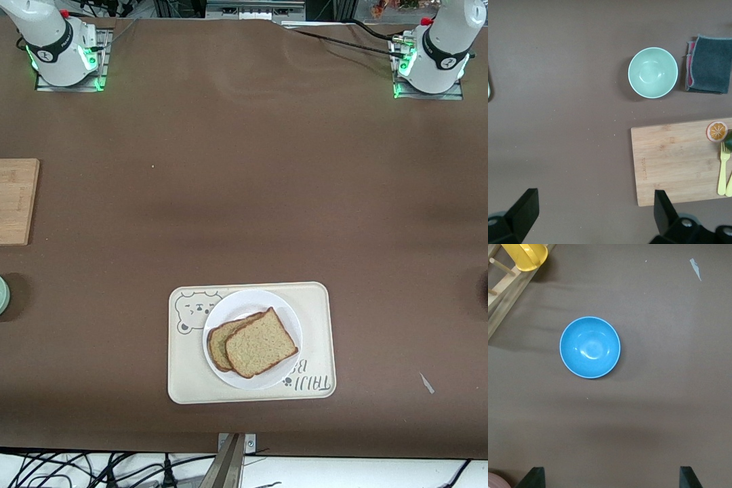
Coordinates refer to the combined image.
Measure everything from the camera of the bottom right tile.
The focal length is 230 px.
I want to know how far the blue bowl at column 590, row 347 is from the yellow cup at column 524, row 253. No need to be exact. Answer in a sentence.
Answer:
Measured point to point, the blue bowl at column 590, row 347 and the yellow cup at column 524, row 253 are 23 cm apart.
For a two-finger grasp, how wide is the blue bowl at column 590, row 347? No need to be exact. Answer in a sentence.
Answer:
The blue bowl at column 590, row 347 has a width of 14 cm.
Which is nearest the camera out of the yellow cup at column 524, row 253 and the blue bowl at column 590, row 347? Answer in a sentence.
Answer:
Looking at the yellow cup at column 524, row 253 and the blue bowl at column 590, row 347, the camera sits closer to the yellow cup.
